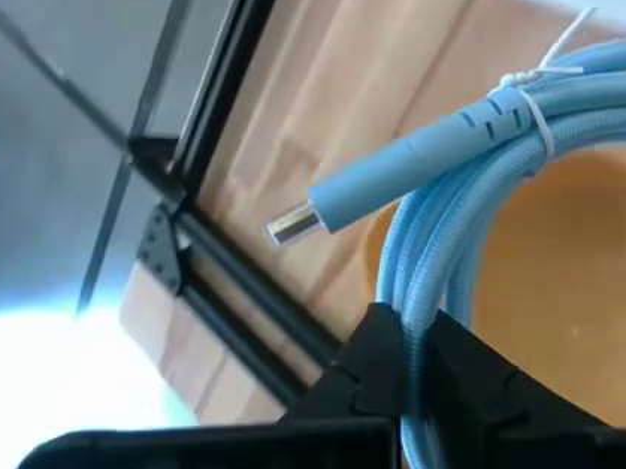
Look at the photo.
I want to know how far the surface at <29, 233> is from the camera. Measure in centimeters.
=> 227.8 centimeters or so.
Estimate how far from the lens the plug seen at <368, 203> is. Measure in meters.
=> Maybe 0.092 meters.
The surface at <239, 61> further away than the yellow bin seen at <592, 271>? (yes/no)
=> yes
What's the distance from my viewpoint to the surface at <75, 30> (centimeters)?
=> Depth: 187.7 centimeters.
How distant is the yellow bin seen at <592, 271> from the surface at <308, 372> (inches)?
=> The distance is about 8.7 inches.
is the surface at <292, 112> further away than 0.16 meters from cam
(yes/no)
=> yes
